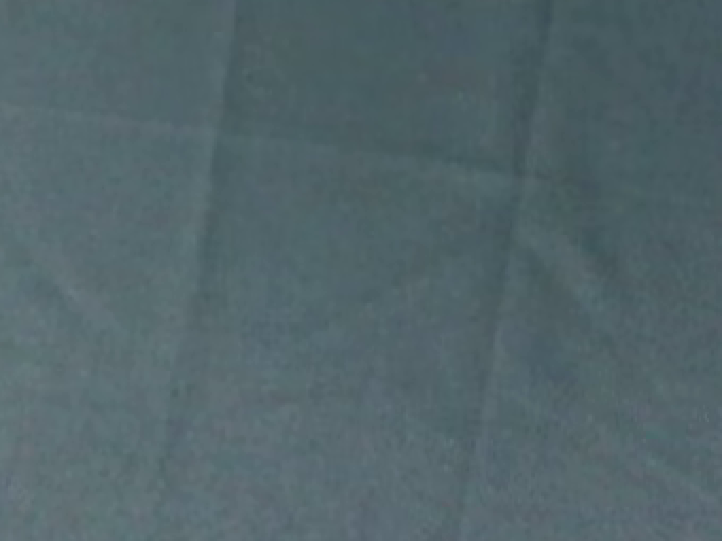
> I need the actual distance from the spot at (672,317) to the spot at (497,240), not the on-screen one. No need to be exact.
0.06 m
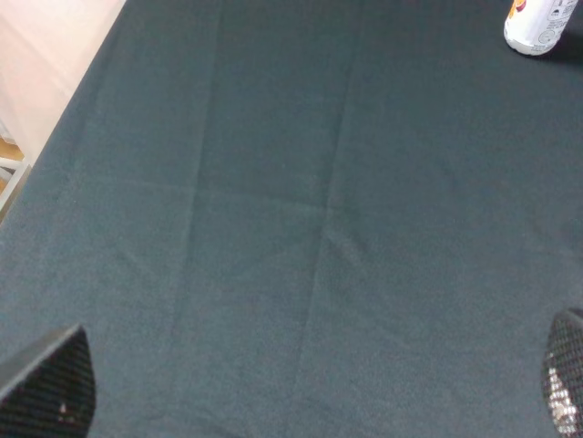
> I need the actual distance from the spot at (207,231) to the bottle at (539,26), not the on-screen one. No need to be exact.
0.34 m
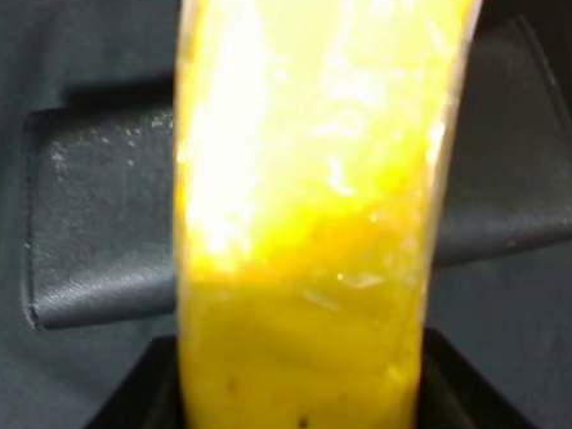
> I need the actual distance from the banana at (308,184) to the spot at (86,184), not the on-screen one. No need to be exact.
0.17 m
